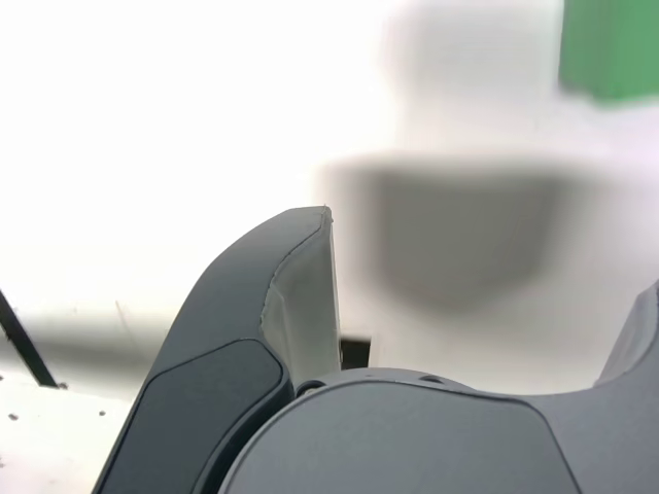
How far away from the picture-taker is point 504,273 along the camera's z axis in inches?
8.63

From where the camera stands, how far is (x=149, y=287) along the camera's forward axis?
26.5 centimetres

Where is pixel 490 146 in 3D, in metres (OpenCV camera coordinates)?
(0.075, -0.046, 0.182)

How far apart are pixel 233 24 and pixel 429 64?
84mm

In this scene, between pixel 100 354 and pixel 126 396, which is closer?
pixel 100 354

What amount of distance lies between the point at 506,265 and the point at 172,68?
0.636ft

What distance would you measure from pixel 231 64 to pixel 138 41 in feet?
0.142

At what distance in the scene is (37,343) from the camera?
31.9 centimetres

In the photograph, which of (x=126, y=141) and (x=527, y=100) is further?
(x=126, y=141)

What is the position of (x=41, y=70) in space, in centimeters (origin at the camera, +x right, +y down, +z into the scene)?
(-13.8, -8.6, 19.3)

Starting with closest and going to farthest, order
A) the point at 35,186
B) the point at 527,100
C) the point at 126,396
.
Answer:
the point at 527,100 < the point at 35,186 < the point at 126,396

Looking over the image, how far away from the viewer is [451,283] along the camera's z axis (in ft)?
0.749

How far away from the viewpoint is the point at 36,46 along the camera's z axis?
18.7 cm

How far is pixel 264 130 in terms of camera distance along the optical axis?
0.634 ft

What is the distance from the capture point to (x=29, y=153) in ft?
0.724

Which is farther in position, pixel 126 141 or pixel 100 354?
pixel 100 354

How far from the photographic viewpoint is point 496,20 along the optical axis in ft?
0.507

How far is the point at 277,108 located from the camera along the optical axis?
0.186 meters

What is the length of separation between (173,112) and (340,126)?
82 millimetres

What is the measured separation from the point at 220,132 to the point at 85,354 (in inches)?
9.20

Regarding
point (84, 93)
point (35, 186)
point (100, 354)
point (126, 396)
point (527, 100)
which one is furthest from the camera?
point (126, 396)

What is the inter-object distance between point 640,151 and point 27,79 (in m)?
0.289

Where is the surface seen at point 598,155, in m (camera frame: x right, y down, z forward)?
(0.121, -0.041, 0.177)
